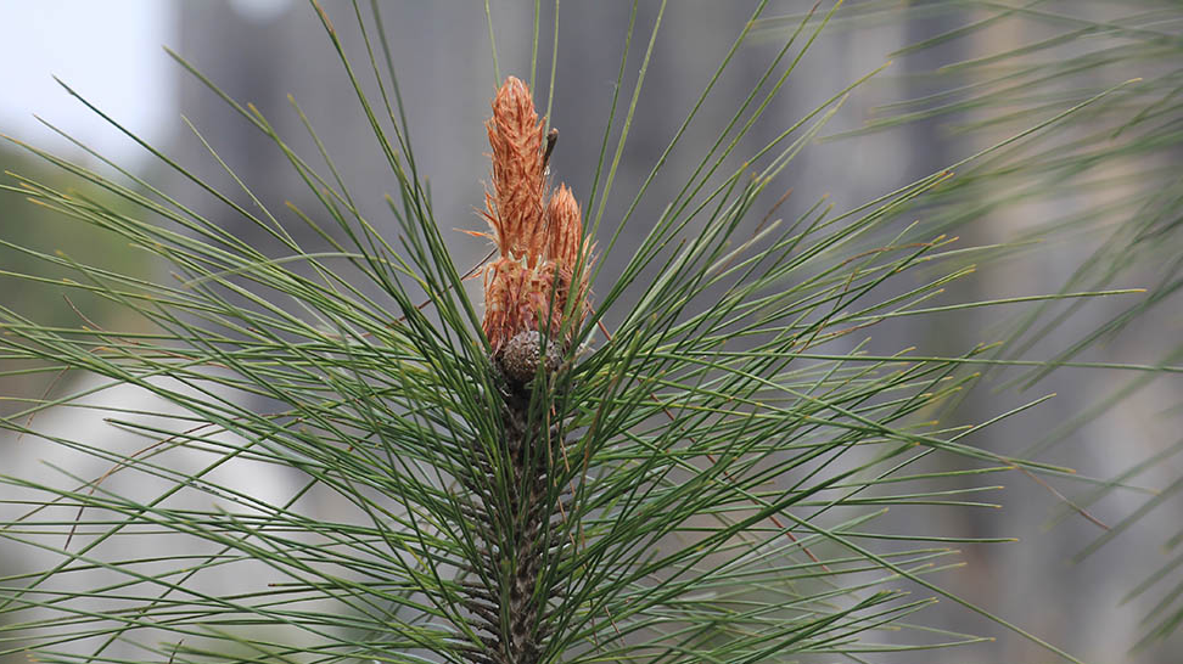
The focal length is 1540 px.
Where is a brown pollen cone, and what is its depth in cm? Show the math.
Pixel: (528, 229)
Endpoints: (514, 78), (534, 328)
Apparent span = √((534 - 514)² + (328 - 78)²) = 251 px
Actual span ≈ 6.3 cm
Depth = focal length × actual span / apparent span = 1540 × 6.3 / 251 = 38.7 cm
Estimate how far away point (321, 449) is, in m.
0.39
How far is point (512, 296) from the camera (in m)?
0.39
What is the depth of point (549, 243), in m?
0.39
